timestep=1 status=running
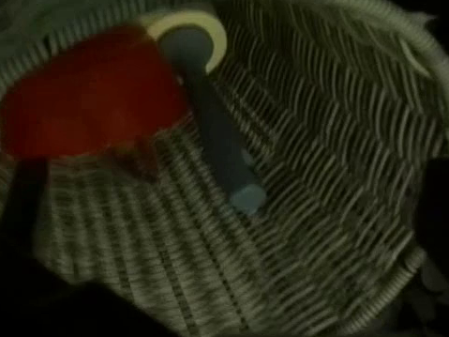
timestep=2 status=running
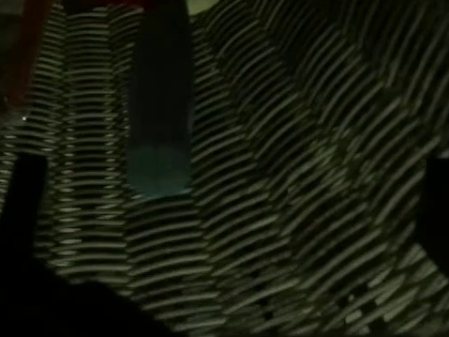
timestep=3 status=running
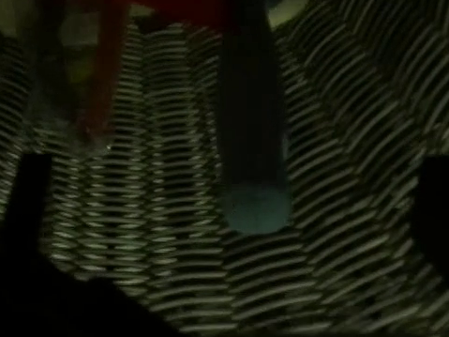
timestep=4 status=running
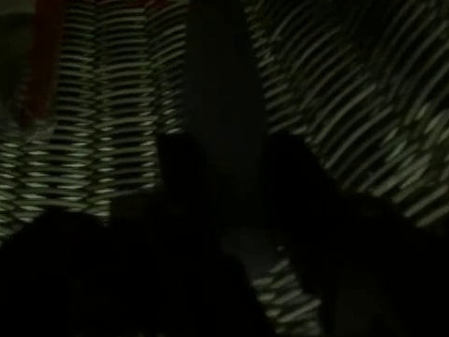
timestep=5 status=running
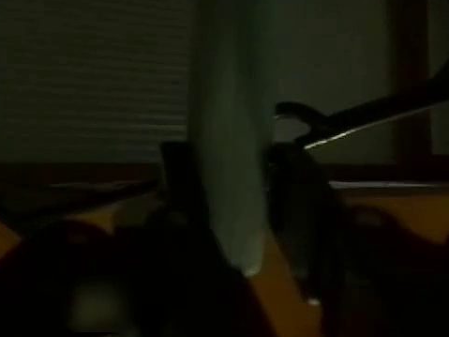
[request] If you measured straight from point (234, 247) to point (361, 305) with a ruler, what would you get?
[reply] 0.054 metres
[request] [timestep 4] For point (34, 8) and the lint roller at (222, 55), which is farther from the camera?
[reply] point (34, 8)
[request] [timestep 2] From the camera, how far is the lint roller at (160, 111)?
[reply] 0.196 metres
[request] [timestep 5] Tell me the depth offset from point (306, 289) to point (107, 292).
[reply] -0.023 metres
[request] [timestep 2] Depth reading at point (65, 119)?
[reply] 0.335 metres
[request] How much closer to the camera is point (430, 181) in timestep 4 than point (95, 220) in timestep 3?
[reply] 0.098 metres
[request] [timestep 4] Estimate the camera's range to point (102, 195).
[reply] 0.271 metres
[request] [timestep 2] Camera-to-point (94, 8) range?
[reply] 0.384 metres
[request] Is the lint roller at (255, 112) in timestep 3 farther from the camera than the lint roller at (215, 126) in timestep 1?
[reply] no
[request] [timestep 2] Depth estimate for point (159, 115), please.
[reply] 0.196 metres
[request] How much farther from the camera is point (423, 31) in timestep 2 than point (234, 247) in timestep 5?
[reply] 0.071 metres
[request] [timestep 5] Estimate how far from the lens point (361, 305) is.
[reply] 0.108 metres
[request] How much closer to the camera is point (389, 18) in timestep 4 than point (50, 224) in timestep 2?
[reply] 0.065 metres
